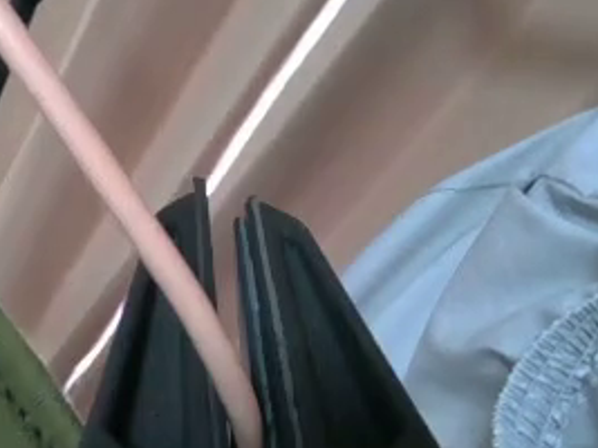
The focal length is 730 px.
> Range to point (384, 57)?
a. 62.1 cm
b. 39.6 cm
a
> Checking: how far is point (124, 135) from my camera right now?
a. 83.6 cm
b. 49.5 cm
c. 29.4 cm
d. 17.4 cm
a
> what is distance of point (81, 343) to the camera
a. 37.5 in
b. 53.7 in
a
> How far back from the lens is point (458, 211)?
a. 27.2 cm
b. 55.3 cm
b
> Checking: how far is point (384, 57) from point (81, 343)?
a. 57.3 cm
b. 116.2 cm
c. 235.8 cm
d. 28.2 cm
a
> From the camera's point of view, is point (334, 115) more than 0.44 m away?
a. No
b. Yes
b
